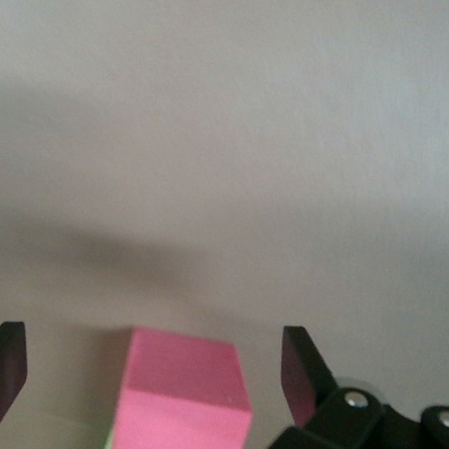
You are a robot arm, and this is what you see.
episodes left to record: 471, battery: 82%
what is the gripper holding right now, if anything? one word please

nothing

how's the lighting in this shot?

dim, with soft shadows

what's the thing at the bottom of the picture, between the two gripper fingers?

a pink block

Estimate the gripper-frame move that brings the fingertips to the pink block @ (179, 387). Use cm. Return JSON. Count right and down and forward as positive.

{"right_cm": 0.9, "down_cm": 3.5, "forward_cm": 3.3}

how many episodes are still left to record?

there are 471 episodes left to record.

